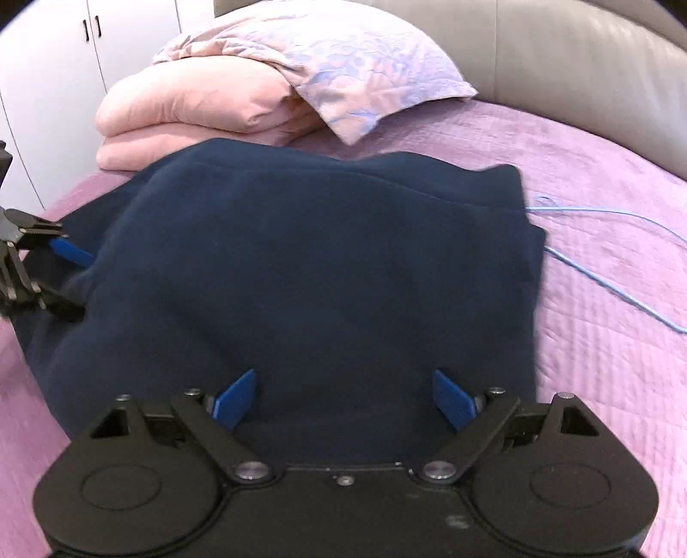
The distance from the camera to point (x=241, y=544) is 1.4 in.
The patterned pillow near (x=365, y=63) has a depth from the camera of 12.9 in.
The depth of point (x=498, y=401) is 3.2 in.
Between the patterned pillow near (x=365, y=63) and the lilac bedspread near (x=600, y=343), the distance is 15.8 in.
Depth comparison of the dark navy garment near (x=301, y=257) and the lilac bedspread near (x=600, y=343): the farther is the lilac bedspread.
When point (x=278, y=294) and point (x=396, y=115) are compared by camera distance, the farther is point (x=396, y=115).
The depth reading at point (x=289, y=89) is 13.2 in.
